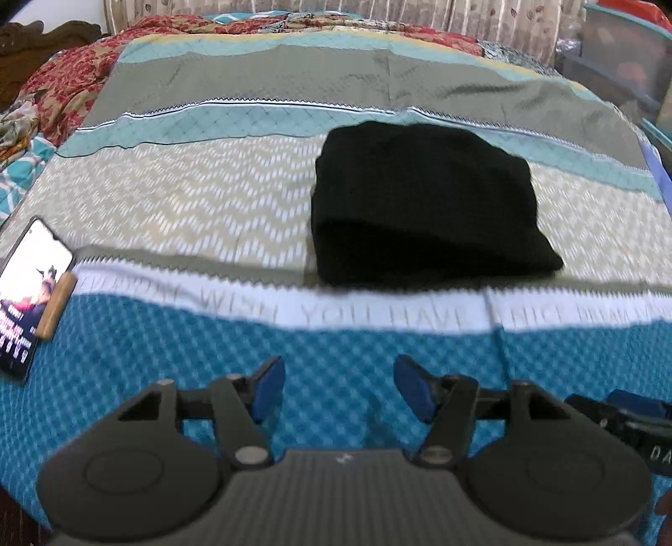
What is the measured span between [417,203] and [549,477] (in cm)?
20.5

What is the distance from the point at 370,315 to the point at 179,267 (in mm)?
163

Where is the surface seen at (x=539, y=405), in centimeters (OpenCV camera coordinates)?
(6.0, 3.6, 7.7)

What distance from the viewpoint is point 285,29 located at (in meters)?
0.67

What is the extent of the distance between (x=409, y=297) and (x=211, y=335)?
0.498ft

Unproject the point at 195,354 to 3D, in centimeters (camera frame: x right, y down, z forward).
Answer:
(-10.3, 4.6, 19.7)

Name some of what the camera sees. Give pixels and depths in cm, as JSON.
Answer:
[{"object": "black pants", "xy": [424, 206], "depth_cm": 22.1}, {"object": "bed", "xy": [189, 210], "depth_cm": 29.1}]

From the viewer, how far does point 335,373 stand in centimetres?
19.9

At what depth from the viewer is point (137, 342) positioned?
193 millimetres

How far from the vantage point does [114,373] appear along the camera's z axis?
0.585ft

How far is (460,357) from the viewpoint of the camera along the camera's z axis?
8.18 inches

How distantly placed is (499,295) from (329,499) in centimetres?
23.6

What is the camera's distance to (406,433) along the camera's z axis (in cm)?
17.4

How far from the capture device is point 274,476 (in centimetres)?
5.3

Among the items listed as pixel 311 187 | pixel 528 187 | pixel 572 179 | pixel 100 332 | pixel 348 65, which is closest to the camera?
pixel 100 332

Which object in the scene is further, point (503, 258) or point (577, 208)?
point (577, 208)

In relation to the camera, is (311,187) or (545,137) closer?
(311,187)

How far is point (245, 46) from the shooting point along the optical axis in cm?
51.4
